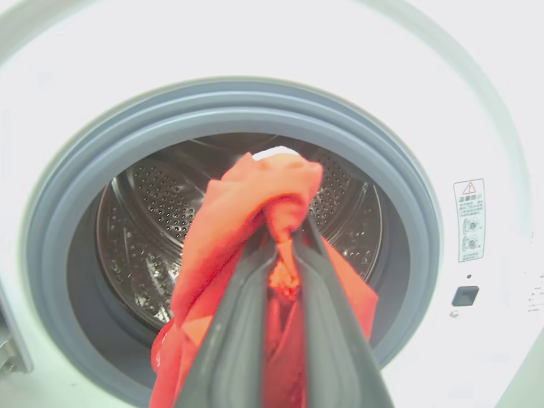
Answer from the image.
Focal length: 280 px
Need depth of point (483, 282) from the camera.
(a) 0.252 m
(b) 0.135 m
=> (a) 0.252 m
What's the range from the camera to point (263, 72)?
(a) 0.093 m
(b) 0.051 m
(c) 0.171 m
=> (c) 0.171 m
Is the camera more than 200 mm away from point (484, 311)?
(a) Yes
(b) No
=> (a) Yes
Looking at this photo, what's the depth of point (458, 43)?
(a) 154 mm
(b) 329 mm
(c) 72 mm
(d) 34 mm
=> (a) 154 mm
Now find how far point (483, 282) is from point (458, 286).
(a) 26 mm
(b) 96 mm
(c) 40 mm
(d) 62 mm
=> (a) 26 mm
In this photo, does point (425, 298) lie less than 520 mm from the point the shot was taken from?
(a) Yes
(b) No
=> (a) Yes
